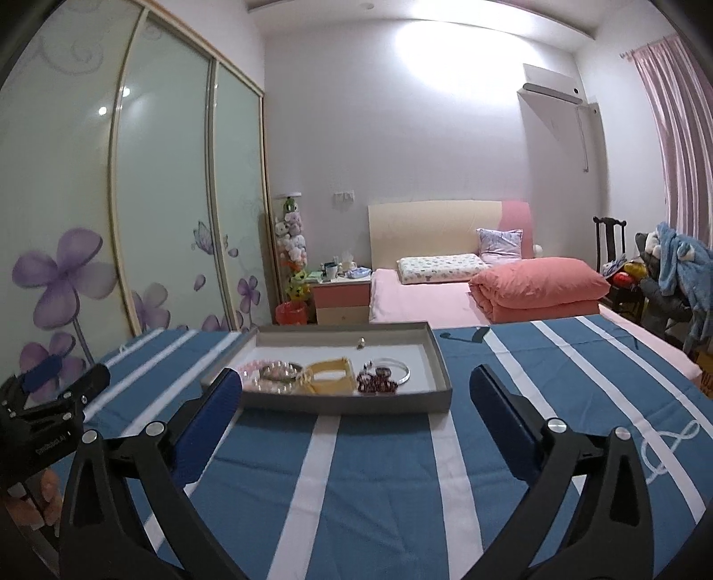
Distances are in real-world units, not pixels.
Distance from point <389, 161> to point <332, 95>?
2.7 feet.

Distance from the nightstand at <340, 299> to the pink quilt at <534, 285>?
4.6 feet.

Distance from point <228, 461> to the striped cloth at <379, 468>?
0.5 feet.

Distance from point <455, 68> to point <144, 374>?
9.8 feet.

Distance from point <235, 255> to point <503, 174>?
7.6 feet.

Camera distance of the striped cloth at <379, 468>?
0.7 feet.

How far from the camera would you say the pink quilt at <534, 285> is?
3.5 feet.

